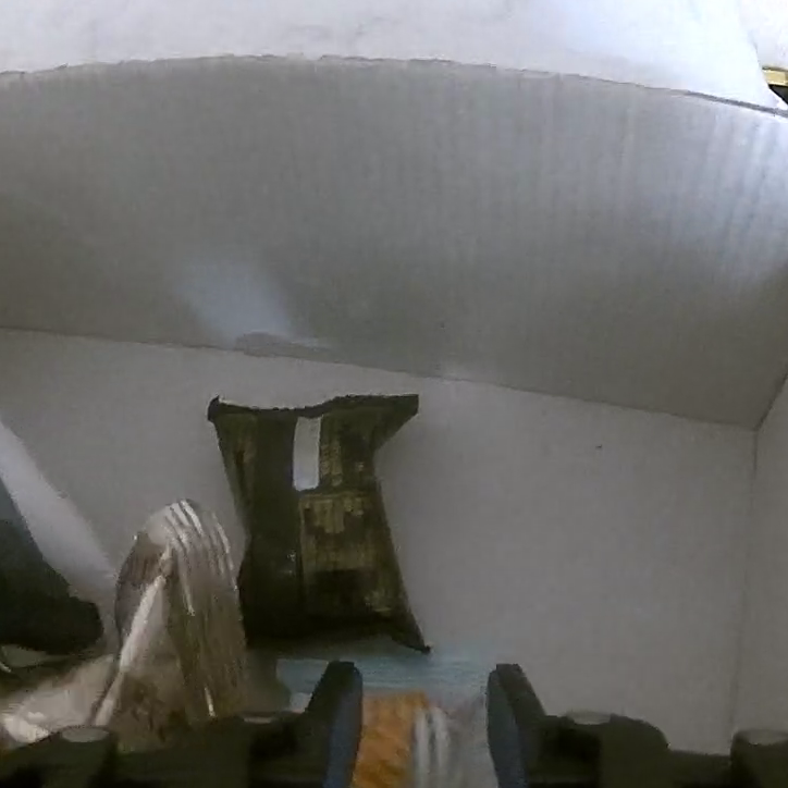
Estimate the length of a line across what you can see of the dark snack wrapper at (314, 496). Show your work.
Actual size ≈ 5.6 cm
Edges: (313, 405), (318, 636)
Size in the image = √((318 - 313)² + (636 - 405)²) = 231 px
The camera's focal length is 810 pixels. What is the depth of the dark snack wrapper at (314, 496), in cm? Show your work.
Depth = focal length × actual size / size in the image = 810 × 5.6 / 231 = 19.6 cm
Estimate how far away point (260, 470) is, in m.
0.19
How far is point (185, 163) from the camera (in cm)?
16.9
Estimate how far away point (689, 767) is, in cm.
8.6
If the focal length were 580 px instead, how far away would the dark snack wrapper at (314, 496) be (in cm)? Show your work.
Depth = focal length × actual size / size in the image = 580 × 5.6 / 231 = 14.1 cm
